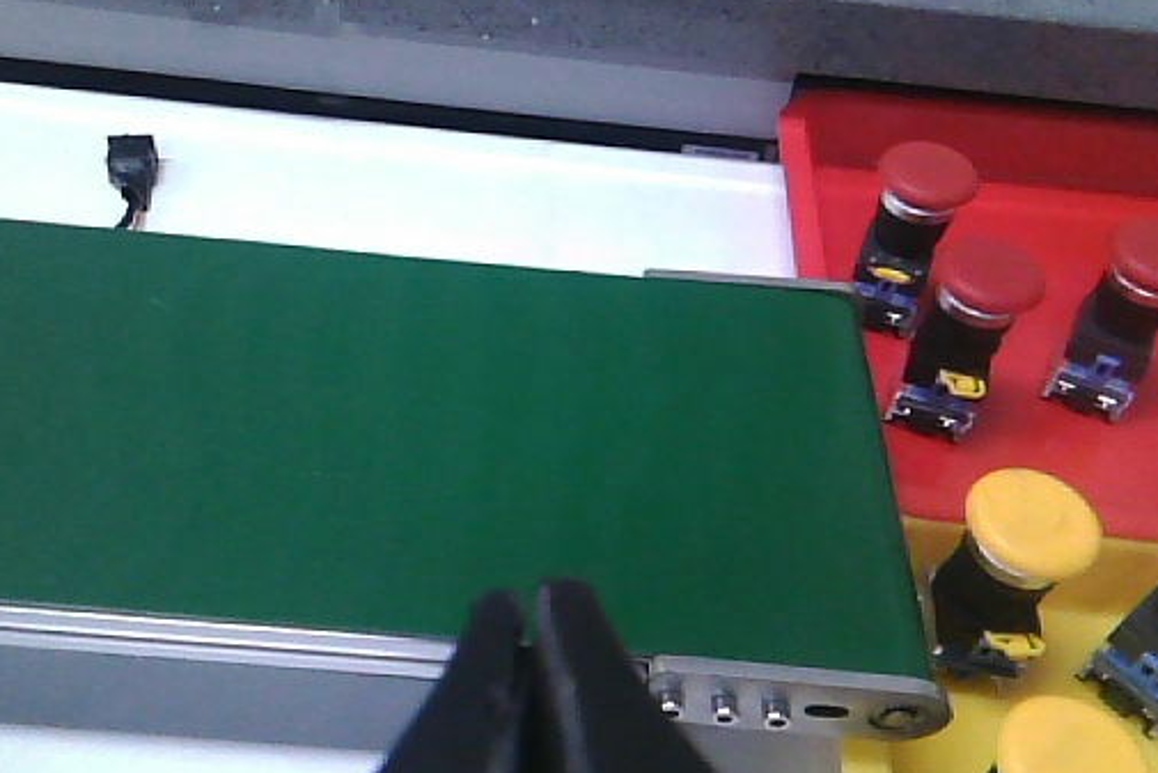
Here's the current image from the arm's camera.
**If you swept your gaze across the photo from one side edge to the other, which edge, left or right, should you start from to reach the red tray at (1065, 173) as early as possible?**
Right.

**Suppose one were moved onto the camera's line of sight to the other, both keeping their distances. Which of the red button at (932, 175) or the yellow button at (1074, 771) would be blocked?**
The red button.

**If the red button at (932, 175) is ranked as less distant from the camera than the yellow button at (1074, 771), is that ranking wrong or correct?**
Wrong.

**Suppose the wrist-camera picture is spun 180 degrees. Of the red button at (932, 175) or the yellow button at (1074, 771), which ends up closer to the image's bottom?**
The red button.

